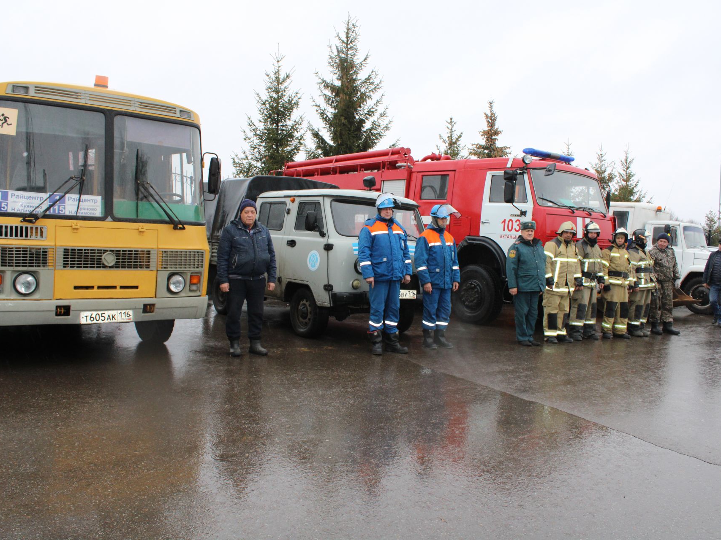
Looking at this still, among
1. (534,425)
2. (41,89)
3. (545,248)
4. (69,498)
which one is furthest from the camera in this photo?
(545,248)

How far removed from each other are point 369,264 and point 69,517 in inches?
187

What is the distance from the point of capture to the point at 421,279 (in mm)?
8089

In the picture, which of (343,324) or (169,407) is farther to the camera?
(343,324)

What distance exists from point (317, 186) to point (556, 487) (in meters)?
7.62

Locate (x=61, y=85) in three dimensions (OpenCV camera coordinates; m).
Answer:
(-3.04, -1.88, 6.20)

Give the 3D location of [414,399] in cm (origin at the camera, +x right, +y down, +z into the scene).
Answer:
(50, 120, 573)

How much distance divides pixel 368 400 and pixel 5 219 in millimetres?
3801

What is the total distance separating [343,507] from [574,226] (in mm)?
6835

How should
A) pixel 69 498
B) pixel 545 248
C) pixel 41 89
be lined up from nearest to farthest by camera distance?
pixel 69 498 < pixel 41 89 < pixel 545 248

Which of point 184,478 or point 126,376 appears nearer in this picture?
point 184,478

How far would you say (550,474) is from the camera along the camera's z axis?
4.08m

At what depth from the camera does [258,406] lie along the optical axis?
17.4 ft

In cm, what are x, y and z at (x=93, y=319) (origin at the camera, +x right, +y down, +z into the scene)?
(-268, 50, 613)

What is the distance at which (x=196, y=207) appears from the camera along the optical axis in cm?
686

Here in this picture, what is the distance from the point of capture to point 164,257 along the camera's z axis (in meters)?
6.55

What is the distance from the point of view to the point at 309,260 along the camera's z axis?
27.1 feet

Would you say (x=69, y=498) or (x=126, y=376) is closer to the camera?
(x=69, y=498)

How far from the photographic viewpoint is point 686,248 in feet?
46.0

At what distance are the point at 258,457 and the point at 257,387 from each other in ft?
5.76

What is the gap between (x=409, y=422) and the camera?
16.5ft

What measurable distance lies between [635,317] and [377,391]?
6.11 meters

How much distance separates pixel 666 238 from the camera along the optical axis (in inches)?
427
